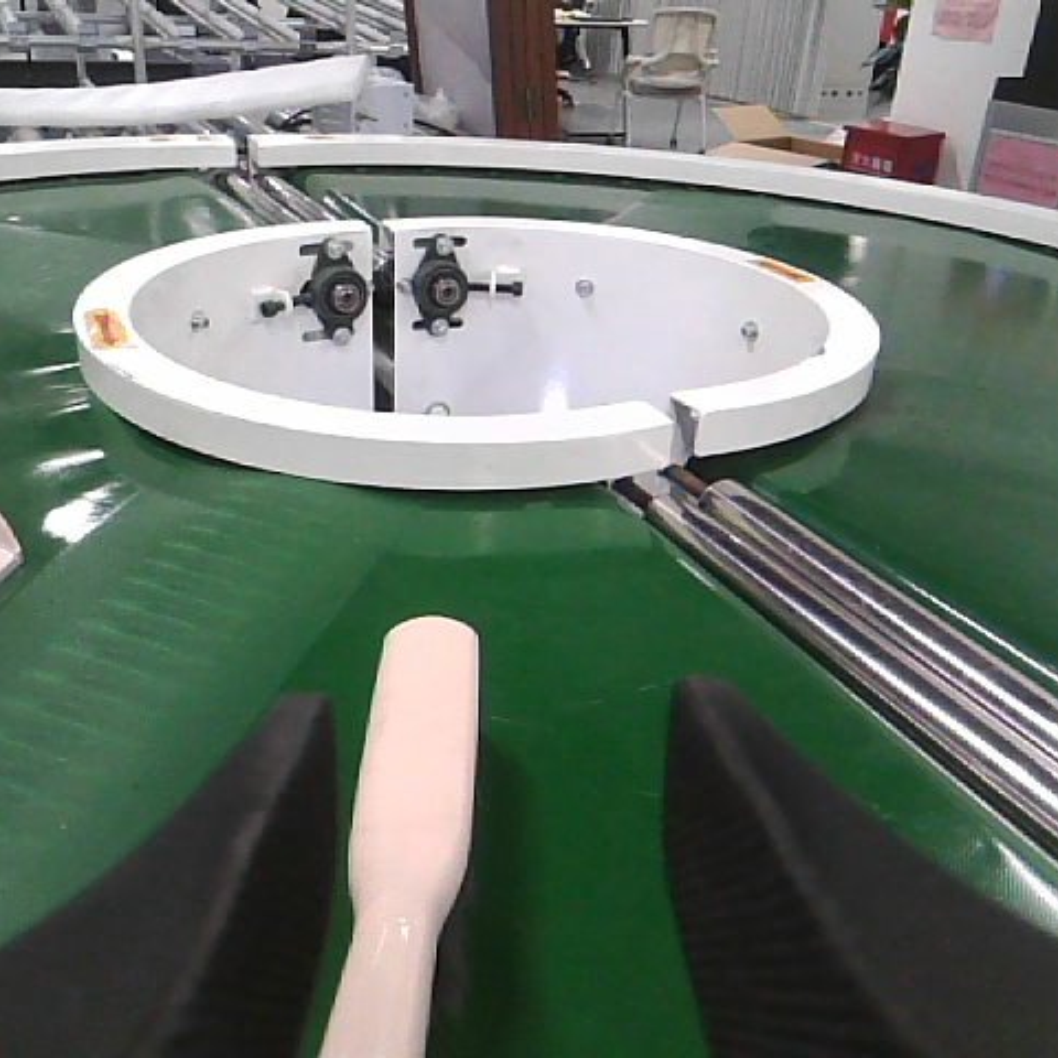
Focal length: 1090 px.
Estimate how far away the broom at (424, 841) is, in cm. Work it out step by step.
Physical size ≈ 3.6 cm
Edges: (352, 832), (470, 848)
Apparent size = sqrt((470 - 352)^2 + (848 - 832)^2) = 119 px
Depth = focal length * physical size / apparent size = 1090 * 3.6 / 119 = 33.0 cm
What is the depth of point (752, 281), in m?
1.048
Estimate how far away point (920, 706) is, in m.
0.500
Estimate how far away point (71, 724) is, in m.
0.459
